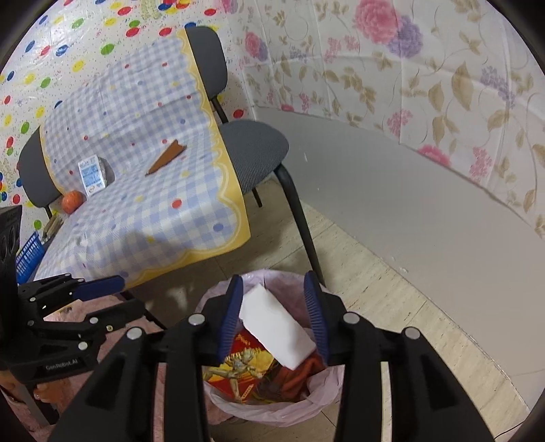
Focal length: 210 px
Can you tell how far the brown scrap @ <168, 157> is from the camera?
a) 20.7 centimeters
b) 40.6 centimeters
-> b
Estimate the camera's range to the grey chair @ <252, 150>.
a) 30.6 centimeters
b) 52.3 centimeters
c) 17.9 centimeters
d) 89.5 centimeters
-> a
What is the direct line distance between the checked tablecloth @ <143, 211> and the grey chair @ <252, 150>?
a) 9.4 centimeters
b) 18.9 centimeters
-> b
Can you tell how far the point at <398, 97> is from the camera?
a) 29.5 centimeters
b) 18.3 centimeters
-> a
